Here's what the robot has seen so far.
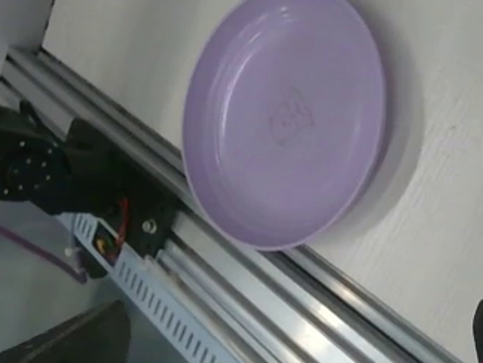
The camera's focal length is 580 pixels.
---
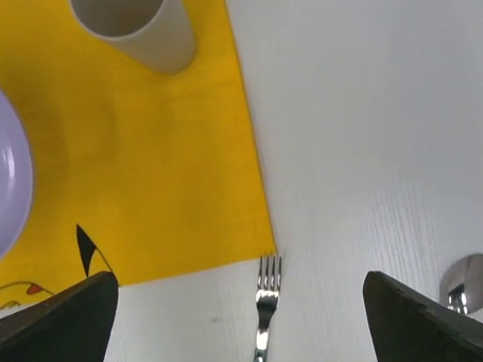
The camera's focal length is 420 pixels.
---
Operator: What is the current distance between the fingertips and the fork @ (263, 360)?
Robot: 12.5in
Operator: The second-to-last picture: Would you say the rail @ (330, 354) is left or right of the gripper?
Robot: Right
